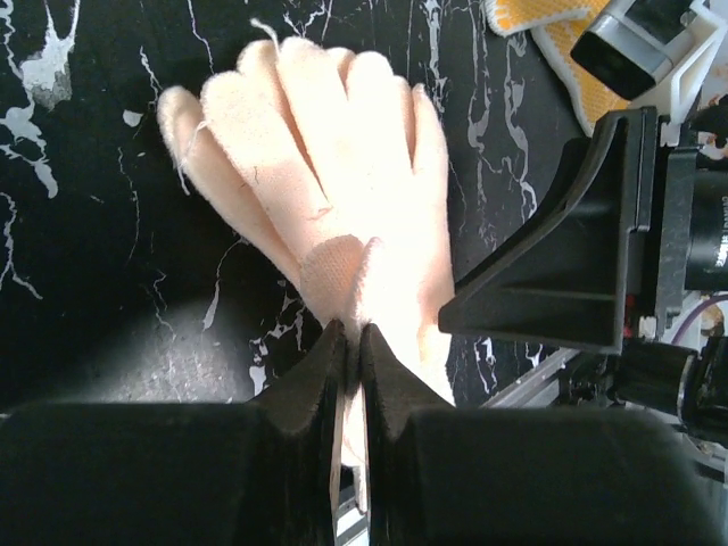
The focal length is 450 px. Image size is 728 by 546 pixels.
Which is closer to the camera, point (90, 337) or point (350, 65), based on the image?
point (90, 337)

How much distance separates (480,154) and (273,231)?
0.515ft

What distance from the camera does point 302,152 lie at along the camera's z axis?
0.173 meters

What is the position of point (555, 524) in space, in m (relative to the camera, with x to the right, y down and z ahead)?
(0.013, 0.016, 0.029)

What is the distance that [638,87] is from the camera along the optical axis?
199 millimetres

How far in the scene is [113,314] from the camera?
0.152 m

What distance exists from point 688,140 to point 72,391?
0.795 ft

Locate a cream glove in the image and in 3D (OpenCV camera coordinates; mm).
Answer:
[324,192], at (-12, -33, 175)

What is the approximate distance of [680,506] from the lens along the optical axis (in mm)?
29

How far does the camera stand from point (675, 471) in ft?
0.101

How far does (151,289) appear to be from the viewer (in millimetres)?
159

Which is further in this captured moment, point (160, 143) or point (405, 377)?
point (160, 143)

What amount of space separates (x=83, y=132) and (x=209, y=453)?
0.144 m

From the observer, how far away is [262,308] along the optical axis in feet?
0.617

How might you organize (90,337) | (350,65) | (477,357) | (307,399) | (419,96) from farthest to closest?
(477,357) > (419,96) > (350,65) > (90,337) > (307,399)

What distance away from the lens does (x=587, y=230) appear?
191mm

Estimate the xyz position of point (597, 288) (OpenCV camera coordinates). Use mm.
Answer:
(103, 5, 189)

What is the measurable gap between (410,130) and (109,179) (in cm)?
13.1
